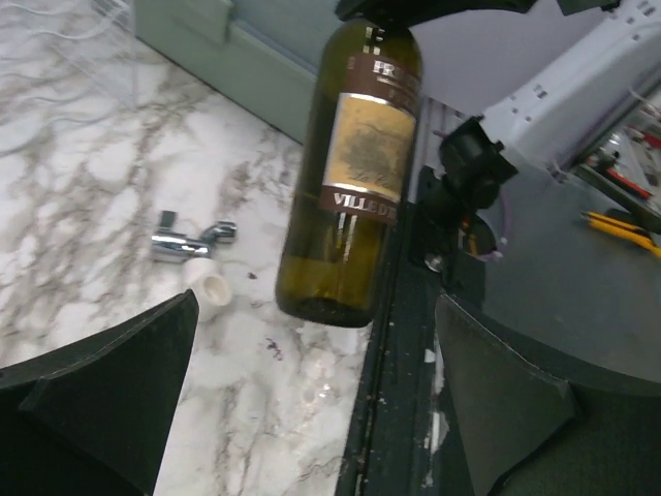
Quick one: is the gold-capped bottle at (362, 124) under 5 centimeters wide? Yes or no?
No.
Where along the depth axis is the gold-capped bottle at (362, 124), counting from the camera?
25.1 centimeters.
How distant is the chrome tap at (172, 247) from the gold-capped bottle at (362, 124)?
23.2 centimeters.
